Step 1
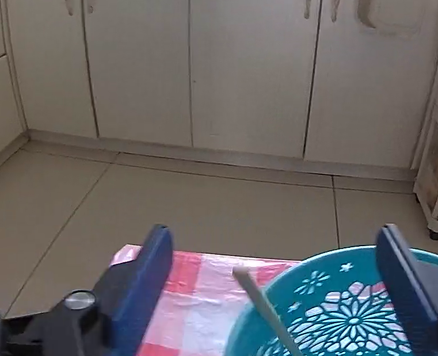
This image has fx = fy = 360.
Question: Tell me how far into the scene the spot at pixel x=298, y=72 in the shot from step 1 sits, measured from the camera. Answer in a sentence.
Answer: The distance from the camera to the spot at pixel x=298, y=72 in the shot from step 1 is 969 mm.

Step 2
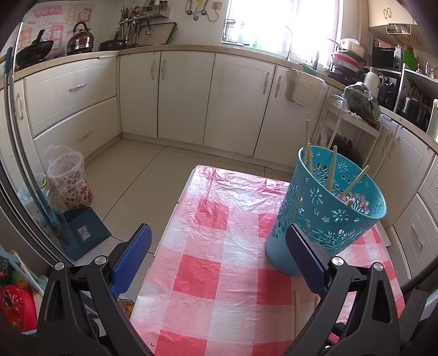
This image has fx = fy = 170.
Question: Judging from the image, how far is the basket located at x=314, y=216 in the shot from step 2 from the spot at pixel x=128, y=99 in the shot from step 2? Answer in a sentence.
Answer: Measured point to point, the basket located at x=314, y=216 in the shot from step 2 and the spot at pixel x=128, y=99 in the shot from step 2 are 1377 mm apart.

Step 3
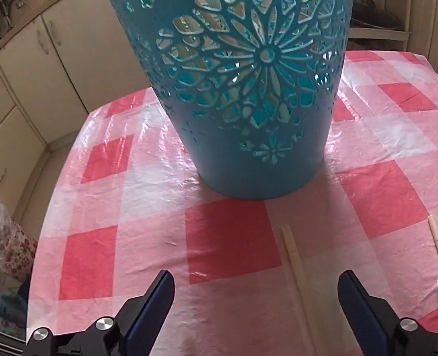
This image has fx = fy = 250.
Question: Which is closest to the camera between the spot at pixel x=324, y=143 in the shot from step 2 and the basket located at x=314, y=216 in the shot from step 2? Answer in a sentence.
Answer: Comparing the spot at pixel x=324, y=143 in the shot from step 2 with the basket located at x=314, y=216 in the shot from step 2, the nearer to the camera is the basket located at x=314, y=216 in the shot from step 2.

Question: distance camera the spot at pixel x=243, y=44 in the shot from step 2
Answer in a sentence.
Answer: Seen from the camera, the spot at pixel x=243, y=44 in the shot from step 2 lies at a depth of 1166 mm.

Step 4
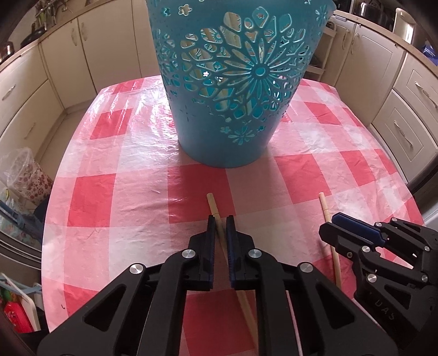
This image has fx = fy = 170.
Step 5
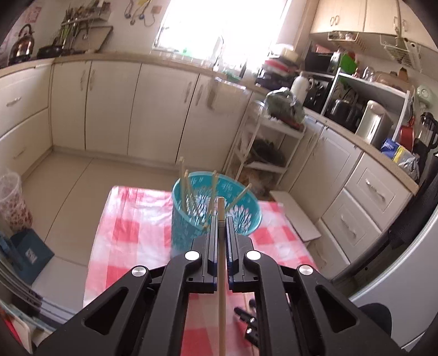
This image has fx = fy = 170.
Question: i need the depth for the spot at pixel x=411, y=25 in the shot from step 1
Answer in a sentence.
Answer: The distance between the camera and the spot at pixel x=411, y=25 in the shot from step 1 comes out to 727 mm.

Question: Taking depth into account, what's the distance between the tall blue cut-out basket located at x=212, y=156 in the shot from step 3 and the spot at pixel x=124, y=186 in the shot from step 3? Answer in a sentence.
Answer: As the crow flies, the tall blue cut-out basket located at x=212, y=156 in the shot from step 3 to the spot at pixel x=124, y=186 in the shot from step 3 is 100 mm.

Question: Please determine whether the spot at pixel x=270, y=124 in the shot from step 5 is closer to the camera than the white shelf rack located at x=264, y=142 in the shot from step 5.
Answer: yep

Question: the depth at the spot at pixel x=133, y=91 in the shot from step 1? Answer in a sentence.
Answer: From the look of it, the spot at pixel x=133, y=91 in the shot from step 1 is 1129 mm from the camera.

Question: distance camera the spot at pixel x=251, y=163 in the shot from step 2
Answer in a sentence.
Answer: The z-distance from the camera to the spot at pixel x=251, y=163 in the shot from step 2 is 1241 mm.

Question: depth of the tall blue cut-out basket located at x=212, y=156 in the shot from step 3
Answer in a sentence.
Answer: The camera sees the tall blue cut-out basket located at x=212, y=156 in the shot from step 3 at a depth of 140 mm.

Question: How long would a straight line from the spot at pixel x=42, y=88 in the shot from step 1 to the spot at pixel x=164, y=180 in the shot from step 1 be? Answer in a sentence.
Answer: Between the spot at pixel x=42, y=88 in the shot from step 1 and the spot at pixel x=164, y=180 in the shot from step 1, the distance is 593 mm.

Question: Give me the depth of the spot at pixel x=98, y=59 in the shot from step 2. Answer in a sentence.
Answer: The camera sees the spot at pixel x=98, y=59 in the shot from step 2 at a depth of 687 mm.

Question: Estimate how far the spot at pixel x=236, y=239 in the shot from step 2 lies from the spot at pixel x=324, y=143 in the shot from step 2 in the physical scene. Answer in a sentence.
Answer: A string stretched from the spot at pixel x=324, y=143 in the shot from step 2 to the spot at pixel x=236, y=239 in the shot from step 2 would measure 963 mm.

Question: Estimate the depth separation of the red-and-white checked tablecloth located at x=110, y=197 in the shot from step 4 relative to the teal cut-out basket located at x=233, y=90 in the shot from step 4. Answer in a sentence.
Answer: Relative to the teal cut-out basket located at x=233, y=90 in the shot from step 4, the red-and-white checked tablecloth located at x=110, y=197 in the shot from step 4 is further back by 46 mm.

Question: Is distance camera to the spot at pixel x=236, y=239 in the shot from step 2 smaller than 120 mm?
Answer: nope

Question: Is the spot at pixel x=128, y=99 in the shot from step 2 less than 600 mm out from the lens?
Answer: nope

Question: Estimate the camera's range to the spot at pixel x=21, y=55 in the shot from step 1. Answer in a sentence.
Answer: The spot at pixel x=21, y=55 in the shot from step 1 has a depth from the camera of 1135 mm.

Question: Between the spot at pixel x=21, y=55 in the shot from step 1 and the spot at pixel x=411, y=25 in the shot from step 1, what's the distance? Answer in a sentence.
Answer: A straight line from the spot at pixel x=21, y=55 in the shot from step 1 to the spot at pixel x=411, y=25 in the shot from step 1 would be 1302 mm long.

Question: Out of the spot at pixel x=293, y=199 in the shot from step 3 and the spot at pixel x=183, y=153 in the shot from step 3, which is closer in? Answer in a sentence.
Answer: Comparing how far the spot at pixel x=293, y=199 in the shot from step 3 and the spot at pixel x=183, y=153 in the shot from step 3 are from the camera, the nearer is the spot at pixel x=293, y=199 in the shot from step 3.

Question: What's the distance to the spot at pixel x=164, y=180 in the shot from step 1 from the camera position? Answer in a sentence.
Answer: The image puts the spot at pixel x=164, y=180 in the shot from step 1 at a depth of 1182 mm.

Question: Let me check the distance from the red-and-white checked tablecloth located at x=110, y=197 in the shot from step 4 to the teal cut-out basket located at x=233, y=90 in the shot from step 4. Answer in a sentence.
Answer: distance from the red-and-white checked tablecloth located at x=110, y=197 in the shot from step 4 to the teal cut-out basket located at x=233, y=90 in the shot from step 4 is roughly 137 mm

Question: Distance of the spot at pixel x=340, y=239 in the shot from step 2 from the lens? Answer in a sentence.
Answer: From where the picture was taken, the spot at pixel x=340, y=239 in the shot from step 2 is about 131 mm away.

